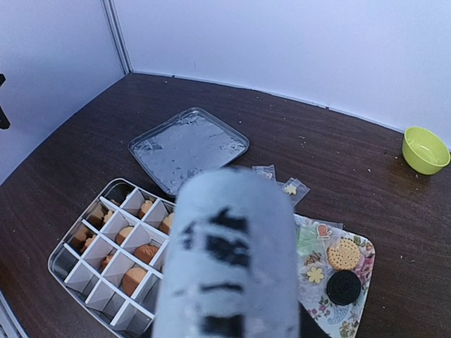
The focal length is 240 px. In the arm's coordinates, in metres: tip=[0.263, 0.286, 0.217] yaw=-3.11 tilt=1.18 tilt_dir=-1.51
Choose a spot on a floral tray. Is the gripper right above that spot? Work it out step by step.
Floral tray: at (339, 320)
Where the gripper would land: (246, 331)
Gap right in the image ≈ 0.116 m
Gap up in the image ≈ -0.002 m
Image right, in the arm's axes = (cos(yaw), sin(yaw)) = (cos(-3.11), sin(-3.11)) = (-1.000, -0.032)
Image up, in the arm's axes = (-sin(yaw), cos(yaw)) = (0.032, -1.000)
Move = gap right × image right + gap up × image up = 0.116 × (-1.000, -0.032) + (-0.002) × (0.032, -1.000) = (-0.116, -0.002) m
Target = tip + move = (0.263, 0.286) + (-0.116, -0.002) = (0.147, 0.284) m
Length of the move = √((-0.116)² + (-0.002)²) = 0.116 m
Lined up (within 0.02 m)? 0.116 ≥ 0.02, so no
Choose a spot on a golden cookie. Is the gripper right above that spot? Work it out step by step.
Golden cookie: at (343, 257)
Where the gripper would land: (246, 331)
Gap right in the image ≈ 0.135 m
Gap up in the image ≈ 0.081 m
Image right, in the arm's axes = (cos(yaw), sin(yaw)) = (cos(-3.11), sin(-3.11)) = (-1.000, -0.032)
Image up, in the arm's axes = (-sin(yaw), cos(yaw)) = (0.032, -1.000)
Move = gap right × image right + gap up × image up = 0.135 × (-1.000, -0.032) + 0.081 × (0.032, -1.000) = (-0.132, -0.085) m
Target = tip + move = (0.263, 0.286) + (-0.132, -0.085) = (0.131, 0.201) m
Length of the move = √((-0.132)² + (-0.085)²) = 0.157 m
Lined up (within 0.02 m)? 0.157 ≥ 0.02, so no
